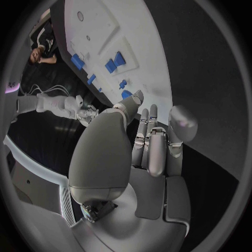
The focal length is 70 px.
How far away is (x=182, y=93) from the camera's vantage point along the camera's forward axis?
0.104m

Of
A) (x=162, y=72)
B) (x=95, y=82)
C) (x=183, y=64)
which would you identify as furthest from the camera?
(x=95, y=82)

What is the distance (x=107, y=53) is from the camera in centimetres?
12.5

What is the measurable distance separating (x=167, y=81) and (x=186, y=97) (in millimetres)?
44

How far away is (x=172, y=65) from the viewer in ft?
0.270

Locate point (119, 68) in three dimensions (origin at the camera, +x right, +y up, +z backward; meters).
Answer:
(-0.017, 0.108, -0.146)

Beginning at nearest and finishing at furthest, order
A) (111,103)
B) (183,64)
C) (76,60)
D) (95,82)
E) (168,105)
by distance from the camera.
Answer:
(183,64)
(168,105)
(76,60)
(95,82)
(111,103)

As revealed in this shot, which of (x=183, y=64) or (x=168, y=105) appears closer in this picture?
(x=183, y=64)

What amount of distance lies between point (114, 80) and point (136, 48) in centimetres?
14.1

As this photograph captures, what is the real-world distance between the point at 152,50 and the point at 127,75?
9.2cm

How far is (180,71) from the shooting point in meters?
0.079

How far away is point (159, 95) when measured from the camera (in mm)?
145

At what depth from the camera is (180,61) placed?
0.218 ft

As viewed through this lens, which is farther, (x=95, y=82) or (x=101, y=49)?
(x=95, y=82)

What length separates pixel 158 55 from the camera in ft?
0.267

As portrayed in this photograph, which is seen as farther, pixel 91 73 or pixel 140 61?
pixel 91 73

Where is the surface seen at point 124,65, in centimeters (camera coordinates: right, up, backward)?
(-0.6, 10.4, -13.1)

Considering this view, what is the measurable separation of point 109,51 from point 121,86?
0.073 meters

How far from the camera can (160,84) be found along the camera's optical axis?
0.399ft

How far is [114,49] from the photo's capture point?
0.107 m

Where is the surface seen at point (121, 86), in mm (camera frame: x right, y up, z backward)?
(-14, 79, -167)

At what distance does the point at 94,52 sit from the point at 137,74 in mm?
142
